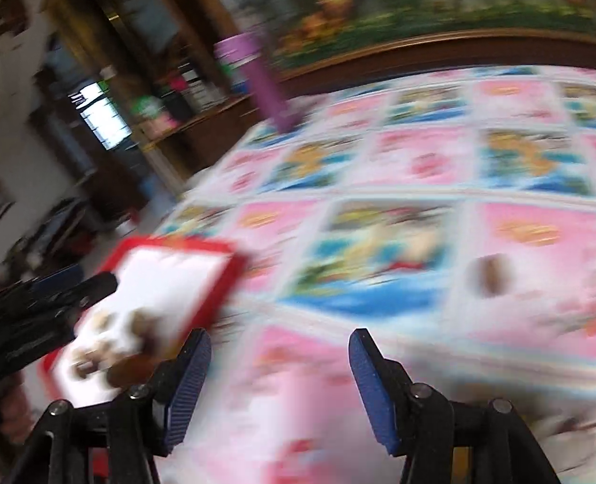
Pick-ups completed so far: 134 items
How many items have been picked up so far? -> So far, 134 items have been picked up.
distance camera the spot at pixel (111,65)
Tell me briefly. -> Looks like 1507 millimetres.
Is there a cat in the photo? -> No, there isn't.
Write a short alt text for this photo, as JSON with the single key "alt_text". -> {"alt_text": "Blurry view past black gripper fingers of a table with a colorful patterned cover, a red-rimmed tray holding small brown items, and a purple bottle."}
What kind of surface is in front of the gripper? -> It is a table covered with a colorful cloth patterned with pink and blue picture squares.
